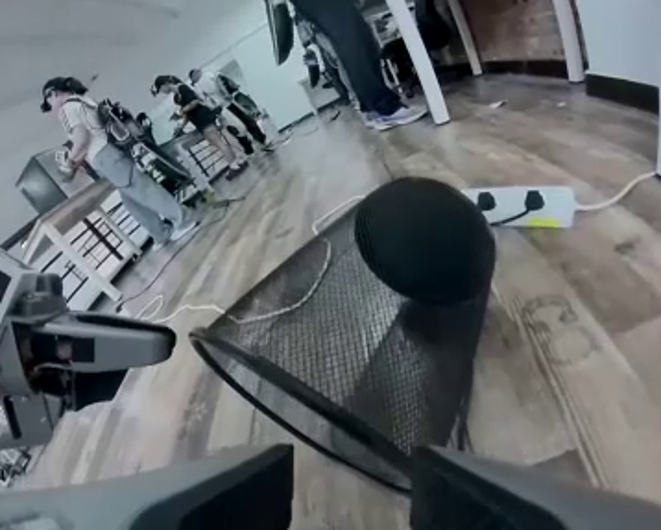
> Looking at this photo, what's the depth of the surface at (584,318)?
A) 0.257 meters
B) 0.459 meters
A
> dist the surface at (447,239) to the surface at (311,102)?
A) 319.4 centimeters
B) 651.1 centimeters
B
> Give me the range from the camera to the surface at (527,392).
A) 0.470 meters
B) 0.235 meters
B
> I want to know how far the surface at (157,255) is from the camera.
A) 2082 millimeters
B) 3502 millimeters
A
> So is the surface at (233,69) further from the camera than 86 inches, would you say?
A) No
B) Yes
B
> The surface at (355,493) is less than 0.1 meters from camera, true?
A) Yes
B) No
B
